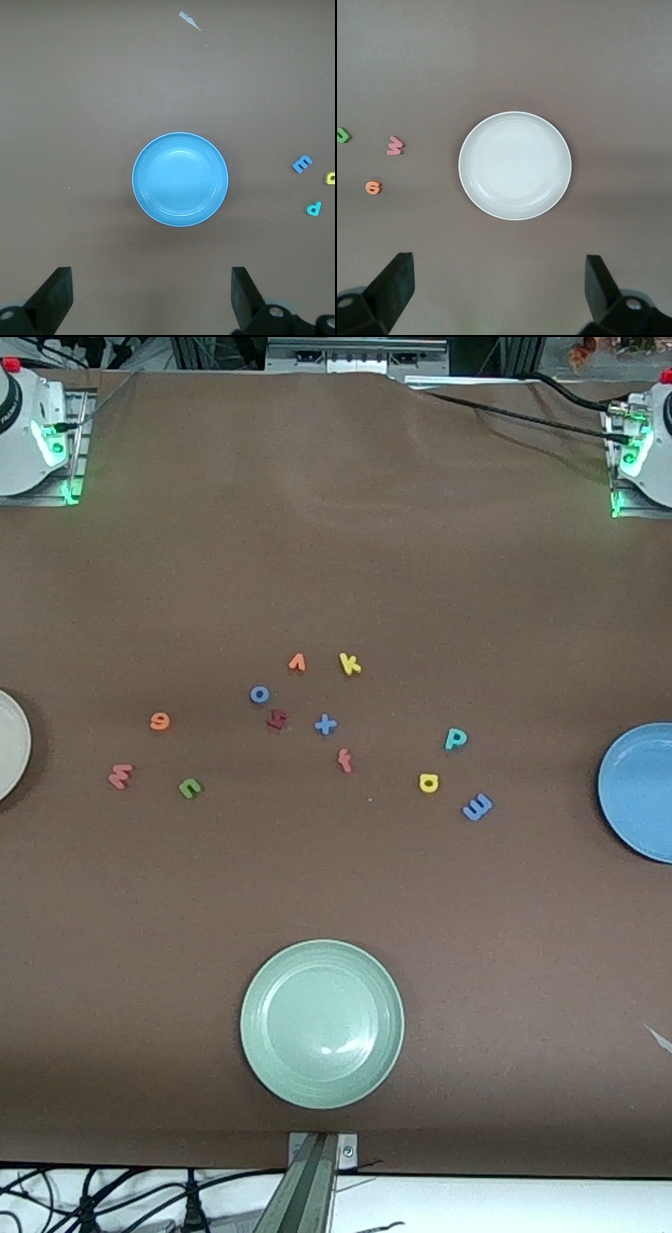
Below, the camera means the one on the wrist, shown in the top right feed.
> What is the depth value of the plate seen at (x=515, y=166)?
Roughly 53.3 centimeters.
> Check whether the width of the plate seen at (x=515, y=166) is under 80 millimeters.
No
